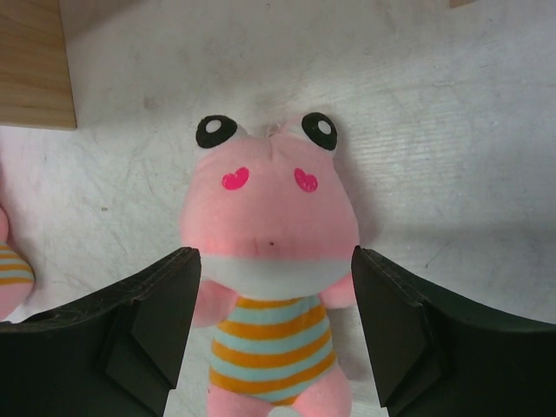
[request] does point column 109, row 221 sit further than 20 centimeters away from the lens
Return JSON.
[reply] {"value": true}
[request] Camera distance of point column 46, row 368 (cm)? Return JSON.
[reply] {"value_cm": 5.4}
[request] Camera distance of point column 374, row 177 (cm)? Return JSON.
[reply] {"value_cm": 22.6}
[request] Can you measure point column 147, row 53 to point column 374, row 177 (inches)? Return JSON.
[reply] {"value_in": 9.3}
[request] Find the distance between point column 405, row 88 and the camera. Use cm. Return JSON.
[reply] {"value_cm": 21.0}
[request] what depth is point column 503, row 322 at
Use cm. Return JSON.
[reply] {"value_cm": 6.8}
